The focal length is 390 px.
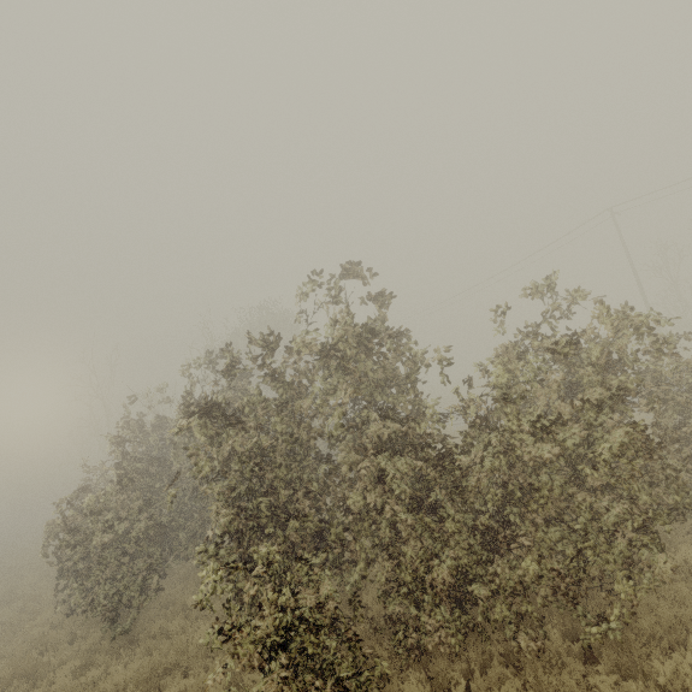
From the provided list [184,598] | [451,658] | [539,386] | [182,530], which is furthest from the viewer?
[182,530]

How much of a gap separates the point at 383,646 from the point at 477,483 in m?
3.43

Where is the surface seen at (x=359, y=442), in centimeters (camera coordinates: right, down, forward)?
(25, 193, 767)

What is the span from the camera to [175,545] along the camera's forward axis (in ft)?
41.2

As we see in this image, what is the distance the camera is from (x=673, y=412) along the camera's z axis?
27.8 ft

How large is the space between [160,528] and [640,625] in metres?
11.5

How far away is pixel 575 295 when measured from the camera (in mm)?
7768

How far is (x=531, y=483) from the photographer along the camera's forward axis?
6525 mm

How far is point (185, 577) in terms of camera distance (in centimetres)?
1359

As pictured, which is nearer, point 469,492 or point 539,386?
point 469,492

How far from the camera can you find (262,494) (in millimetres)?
7687

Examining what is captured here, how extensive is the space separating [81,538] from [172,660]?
4.44 meters

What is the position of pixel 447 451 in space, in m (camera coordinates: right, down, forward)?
(1.82, 1.93, 7.03)

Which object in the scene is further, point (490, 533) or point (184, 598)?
point (184, 598)

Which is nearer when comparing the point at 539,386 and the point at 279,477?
the point at 279,477

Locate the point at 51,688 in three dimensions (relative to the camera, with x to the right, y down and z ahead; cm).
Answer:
(-697, 812, 893)

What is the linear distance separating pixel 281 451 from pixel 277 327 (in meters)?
25.4

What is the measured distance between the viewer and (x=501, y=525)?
279 inches

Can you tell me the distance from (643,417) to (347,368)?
46.6 feet

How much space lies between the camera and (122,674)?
8.33 m

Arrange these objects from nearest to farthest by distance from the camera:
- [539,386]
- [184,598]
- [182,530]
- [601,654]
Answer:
[601,654], [539,386], [184,598], [182,530]
